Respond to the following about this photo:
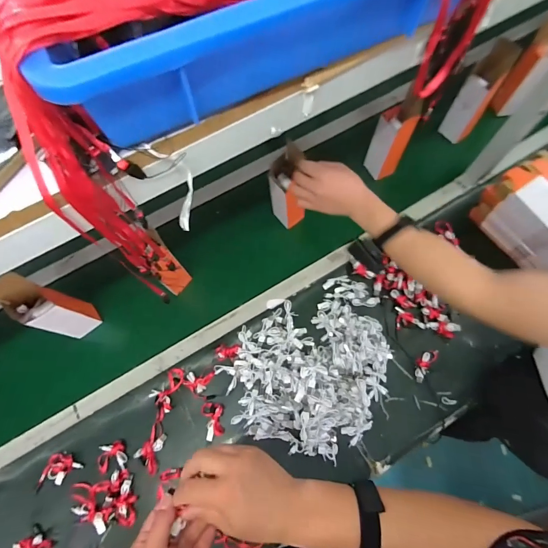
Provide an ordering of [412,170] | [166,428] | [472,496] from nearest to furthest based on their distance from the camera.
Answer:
[166,428]
[412,170]
[472,496]

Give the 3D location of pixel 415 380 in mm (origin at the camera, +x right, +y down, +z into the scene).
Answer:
(306, 230, 709)

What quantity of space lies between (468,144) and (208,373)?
36.44 inches

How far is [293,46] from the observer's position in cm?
25.7

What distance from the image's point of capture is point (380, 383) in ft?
2.316

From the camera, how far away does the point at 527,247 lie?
0.723 m

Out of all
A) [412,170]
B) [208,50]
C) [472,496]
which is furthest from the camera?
[472,496]

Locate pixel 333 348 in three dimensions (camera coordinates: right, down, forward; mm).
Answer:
(128, 160, 699)

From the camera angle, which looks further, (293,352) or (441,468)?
(441,468)

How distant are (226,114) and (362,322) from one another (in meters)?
0.574

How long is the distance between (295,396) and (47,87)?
589 millimetres

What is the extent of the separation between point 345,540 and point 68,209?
0.416 m

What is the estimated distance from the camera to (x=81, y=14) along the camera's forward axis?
200mm

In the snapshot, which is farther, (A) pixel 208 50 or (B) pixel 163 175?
(B) pixel 163 175

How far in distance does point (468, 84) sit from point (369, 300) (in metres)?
0.584

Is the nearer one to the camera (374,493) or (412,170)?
(374,493)

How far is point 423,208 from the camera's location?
86.6 centimetres

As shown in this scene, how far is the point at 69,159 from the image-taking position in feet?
0.796

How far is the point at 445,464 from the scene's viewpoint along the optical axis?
1.423 meters

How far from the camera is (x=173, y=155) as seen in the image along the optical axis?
0.286 metres

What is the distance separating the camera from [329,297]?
2.576ft

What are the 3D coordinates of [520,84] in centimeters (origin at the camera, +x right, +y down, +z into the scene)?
(65.5, -50.4, 87.3)

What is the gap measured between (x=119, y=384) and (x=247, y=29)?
0.759 metres
